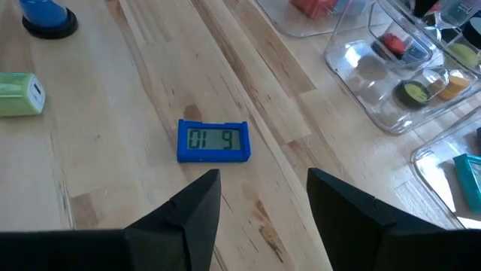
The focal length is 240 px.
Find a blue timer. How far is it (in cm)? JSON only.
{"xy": [213, 141], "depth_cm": 21.3}
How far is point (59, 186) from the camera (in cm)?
17.8
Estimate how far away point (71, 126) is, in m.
0.203
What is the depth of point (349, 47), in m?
0.352
